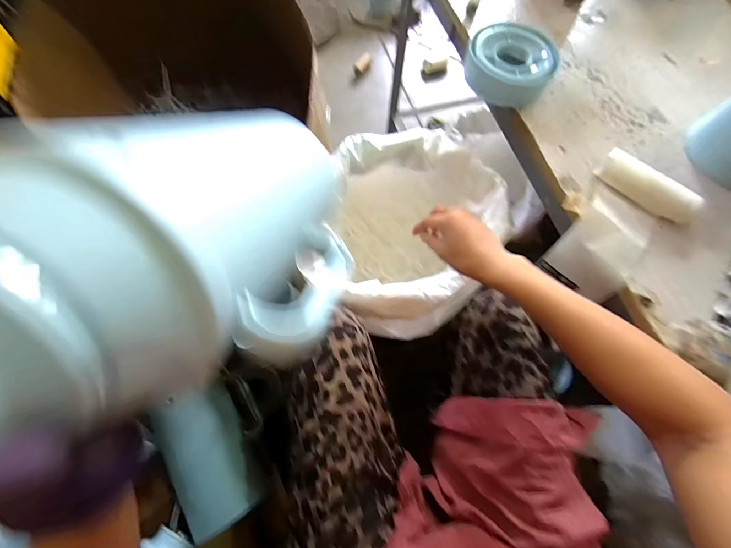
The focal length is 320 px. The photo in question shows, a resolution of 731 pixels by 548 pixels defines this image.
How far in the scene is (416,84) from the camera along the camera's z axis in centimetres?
145.5

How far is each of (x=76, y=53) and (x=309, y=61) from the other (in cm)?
62.4

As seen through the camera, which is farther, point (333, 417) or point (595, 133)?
point (595, 133)

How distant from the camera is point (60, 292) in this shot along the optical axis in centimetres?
11.8

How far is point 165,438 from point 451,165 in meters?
0.745

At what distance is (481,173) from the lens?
1.907 ft

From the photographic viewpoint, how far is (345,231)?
2.084 ft

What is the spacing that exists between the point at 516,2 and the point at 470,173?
0.419 meters

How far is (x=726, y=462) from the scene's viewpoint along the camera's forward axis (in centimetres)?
23.6

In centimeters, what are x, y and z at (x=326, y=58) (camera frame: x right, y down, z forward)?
(-17.2, -94.0, 139.0)

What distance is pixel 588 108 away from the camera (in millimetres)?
561

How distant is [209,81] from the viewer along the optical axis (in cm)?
101.4

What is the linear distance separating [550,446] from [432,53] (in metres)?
1.542

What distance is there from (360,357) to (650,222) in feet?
1.573

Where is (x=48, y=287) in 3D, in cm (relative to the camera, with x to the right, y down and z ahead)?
(-11.6, 0.5, 11.6)

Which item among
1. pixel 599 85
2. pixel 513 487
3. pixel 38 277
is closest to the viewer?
pixel 38 277

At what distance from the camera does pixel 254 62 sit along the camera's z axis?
103.4cm

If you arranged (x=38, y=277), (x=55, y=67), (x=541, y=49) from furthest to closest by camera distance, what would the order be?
(x=55, y=67), (x=541, y=49), (x=38, y=277)

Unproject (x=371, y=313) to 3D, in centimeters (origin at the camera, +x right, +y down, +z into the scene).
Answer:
(0.9, 6.5, 51.6)

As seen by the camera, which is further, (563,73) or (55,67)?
(55,67)

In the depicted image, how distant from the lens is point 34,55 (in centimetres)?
70.6

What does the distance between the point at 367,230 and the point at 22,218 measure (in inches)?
21.47
